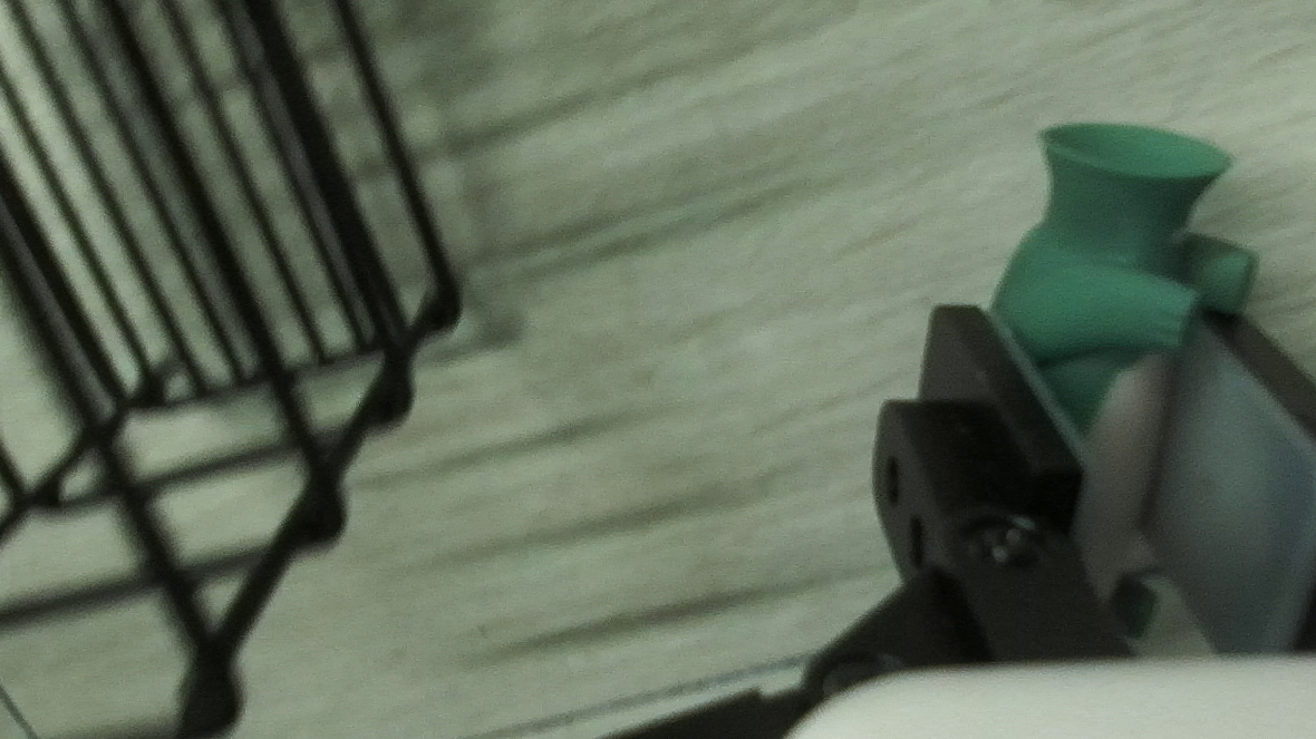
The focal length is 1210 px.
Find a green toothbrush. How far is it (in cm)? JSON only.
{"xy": [1096, 283], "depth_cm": 14.4}
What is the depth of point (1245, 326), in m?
0.143
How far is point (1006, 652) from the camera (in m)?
0.102
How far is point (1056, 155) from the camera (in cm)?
15.0
